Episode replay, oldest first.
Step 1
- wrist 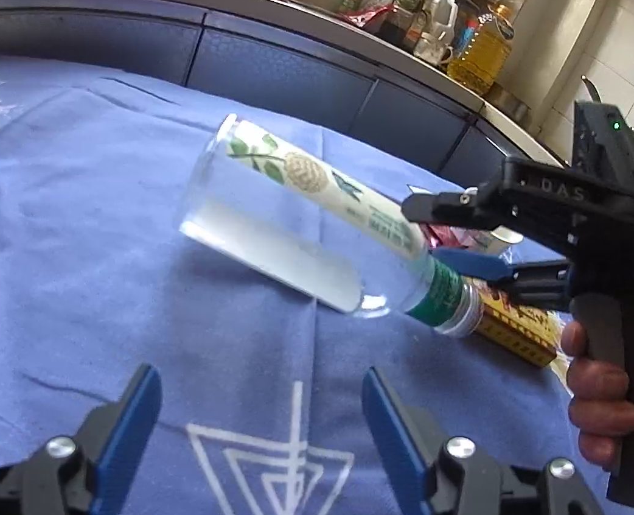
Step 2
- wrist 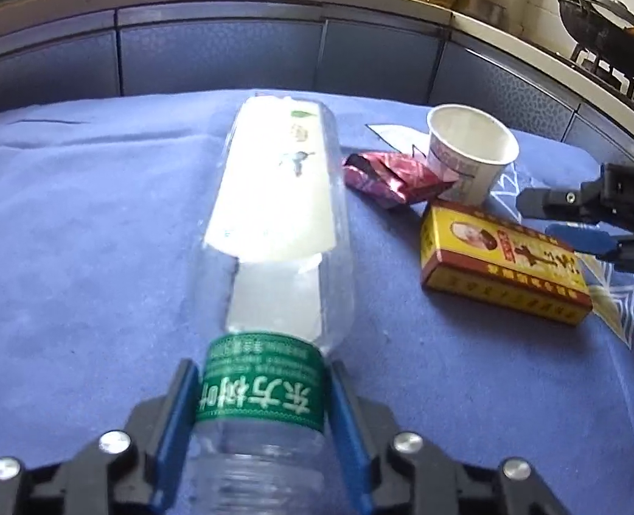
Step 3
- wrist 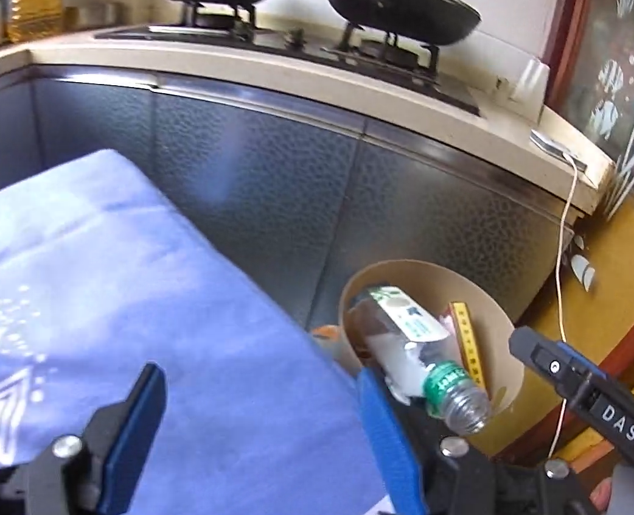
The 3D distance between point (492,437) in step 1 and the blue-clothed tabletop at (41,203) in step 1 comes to 32.5 centimetres.
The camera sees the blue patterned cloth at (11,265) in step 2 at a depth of 16.2 centimetres.
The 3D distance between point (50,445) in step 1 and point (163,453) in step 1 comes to 7.8 centimetres.
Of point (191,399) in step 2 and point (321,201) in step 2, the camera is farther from point (321,201) in step 2.
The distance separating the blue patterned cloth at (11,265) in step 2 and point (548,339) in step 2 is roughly 32.4 centimetres.
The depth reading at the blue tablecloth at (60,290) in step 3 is 23.8 centimetres.
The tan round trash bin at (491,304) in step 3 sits 41.9 centimetres from the camera.
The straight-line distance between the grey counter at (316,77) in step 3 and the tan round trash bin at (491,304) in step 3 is 37.4 centimetres.
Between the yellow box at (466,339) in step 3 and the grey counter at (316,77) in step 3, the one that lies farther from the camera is the grey counter.
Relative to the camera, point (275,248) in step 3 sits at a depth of 68.9 centimetres.
